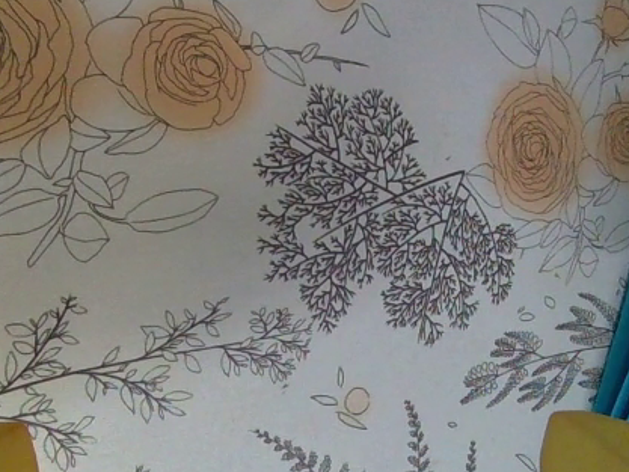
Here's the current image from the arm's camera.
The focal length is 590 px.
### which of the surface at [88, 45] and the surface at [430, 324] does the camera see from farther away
the surface at [430, 324]

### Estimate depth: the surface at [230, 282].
5.2 inches

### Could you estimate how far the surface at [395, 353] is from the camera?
6.1 inches

